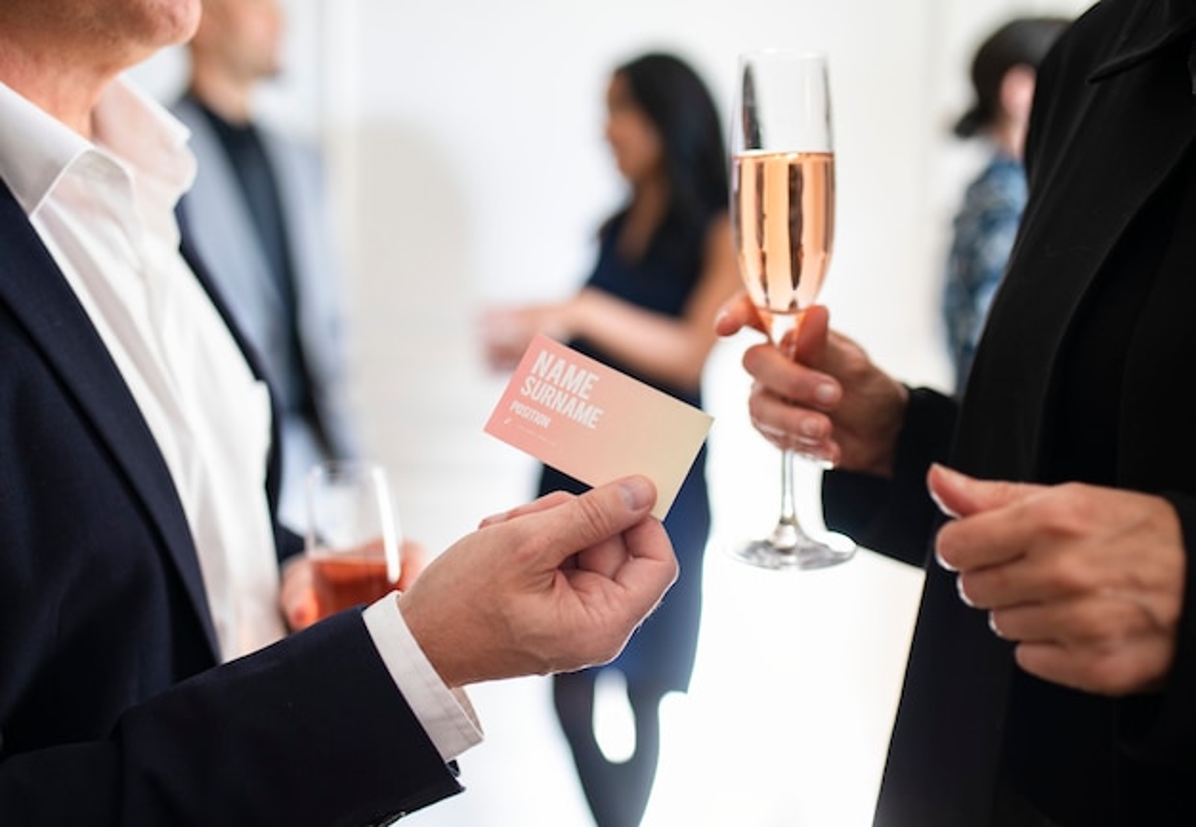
1. what length is the champagne flute located at <784, 237>
(A) 24.9cm
(B) 16.8cm
(A)
2. How wide does the hand have to open to take the champagne flute located at <784, 237>?
(A) 4.8cm
(B) 7.3cm
(C) 3.1cm
(D) 2.0cm
(A)
3. How far apart are the pink business card located at <597, 421> and the champagne flute located at <784, 237> in real space, point to point?
(A) 47.3cm
(B) 29.3cm
(C) 11.2cm
(D) 18.1cm
(D)
4. Say which is nearer to the lens: the pink business card or the champagne flute located at <784, 237>.
(A) the pink business card
(B) the champagne flute
(A)
5. How long does the pink business card measure from end to end?
(A) 1.1cm
(B) 8.1cm
(C) 4.1cm
(D) 2.1cm
(B)
6. Any idea how far the black coat sleeve located at <898, 495> is from the white shirt cuff located at <423, 682>?
(A) 31.3cm
(B) 16.0cm
(A)
7. I want to know how far the white shirt cuff is from the camera.
(A) 299.0cm
(B) 603.4cm
(C) 148.2cm
(D) 73.4cm
(D)
8. Depth estimate for the black coat sleeve located at <898, 495>, please.
(A) 25.6cm
(B) 13.4cm
(C) 49.1cm
(D) 94.0cm
(D)
